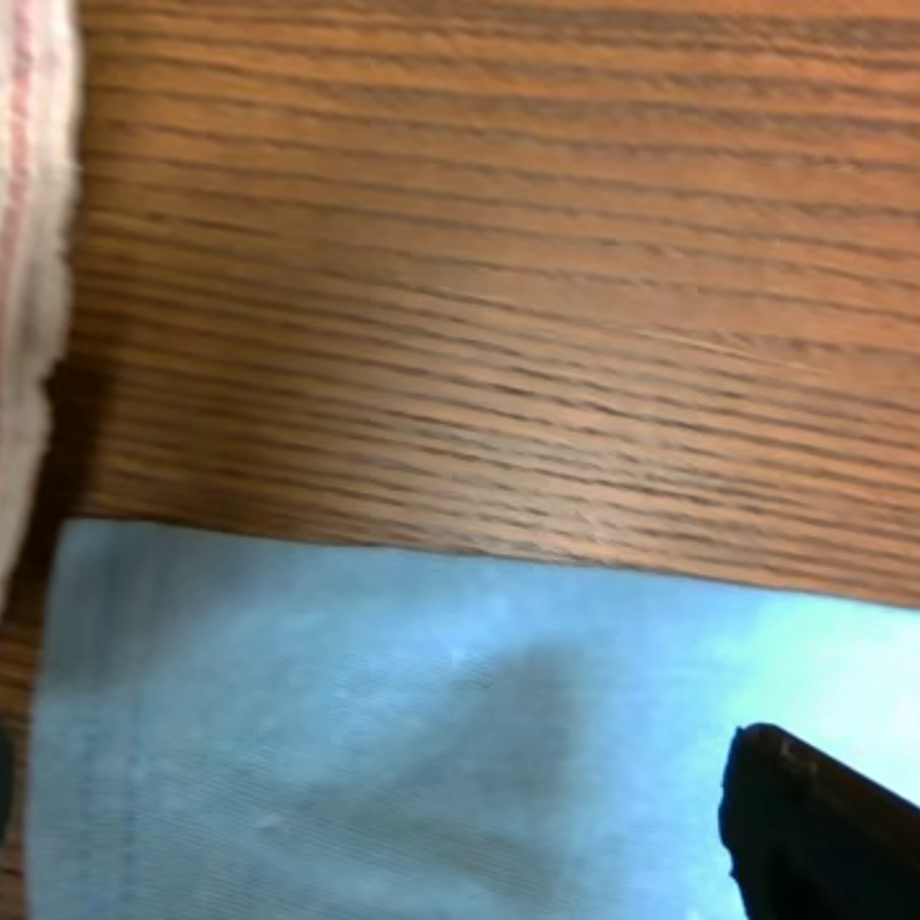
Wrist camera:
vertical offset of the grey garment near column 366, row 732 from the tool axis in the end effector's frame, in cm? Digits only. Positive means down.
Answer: 2.6
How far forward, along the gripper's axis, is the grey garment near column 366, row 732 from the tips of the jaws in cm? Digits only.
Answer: 3.1
